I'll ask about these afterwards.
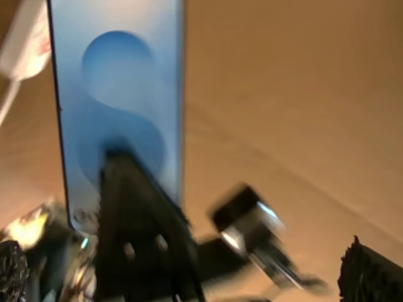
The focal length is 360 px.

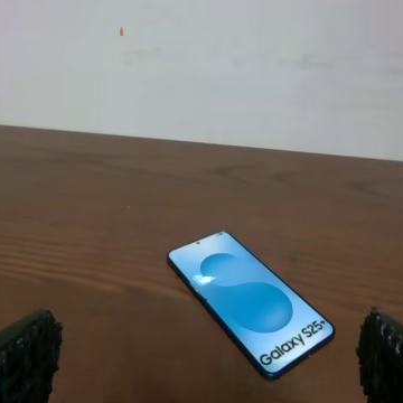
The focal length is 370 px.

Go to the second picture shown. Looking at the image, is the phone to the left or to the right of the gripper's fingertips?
right
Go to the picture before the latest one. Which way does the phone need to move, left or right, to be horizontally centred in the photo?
right
